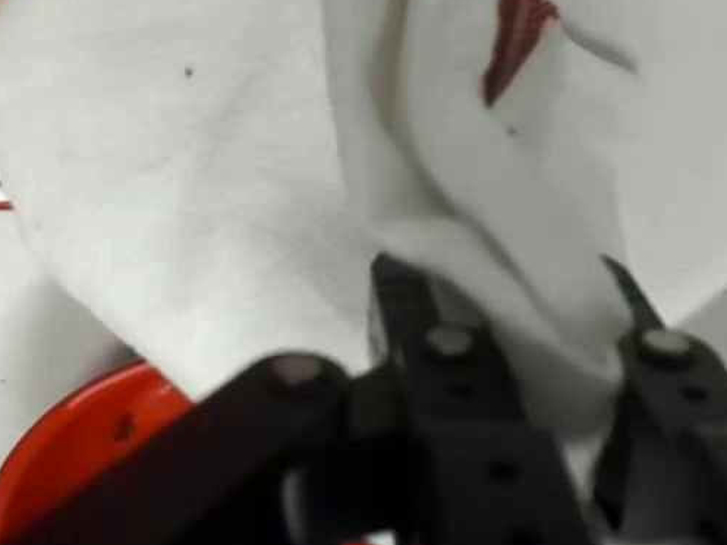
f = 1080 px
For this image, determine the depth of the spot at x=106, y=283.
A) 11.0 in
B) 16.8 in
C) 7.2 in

C)

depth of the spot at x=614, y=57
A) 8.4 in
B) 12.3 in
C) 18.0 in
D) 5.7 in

B)

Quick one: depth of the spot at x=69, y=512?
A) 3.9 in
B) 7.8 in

A)

